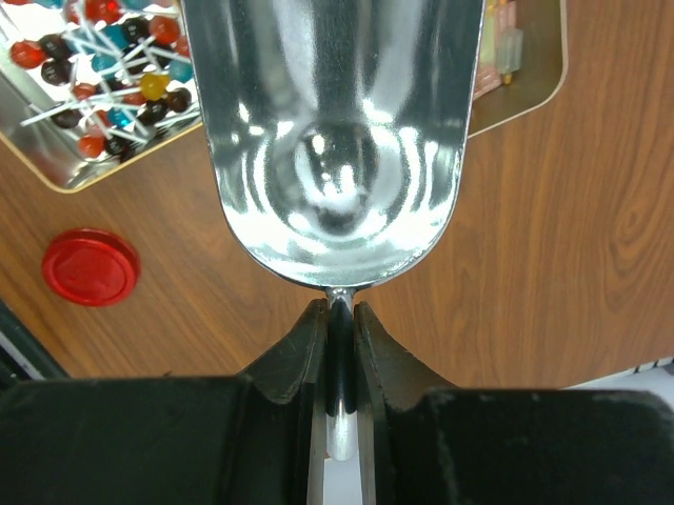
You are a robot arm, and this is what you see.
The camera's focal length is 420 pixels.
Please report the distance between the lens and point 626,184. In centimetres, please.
About 37.3 centimetres.

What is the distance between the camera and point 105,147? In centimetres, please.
About 25.5 centimetres.

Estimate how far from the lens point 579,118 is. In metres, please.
About 0.326 metres.

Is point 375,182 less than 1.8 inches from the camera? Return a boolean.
False

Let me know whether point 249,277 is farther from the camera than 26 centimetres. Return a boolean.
True

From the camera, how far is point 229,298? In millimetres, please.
About 357 millimetres.

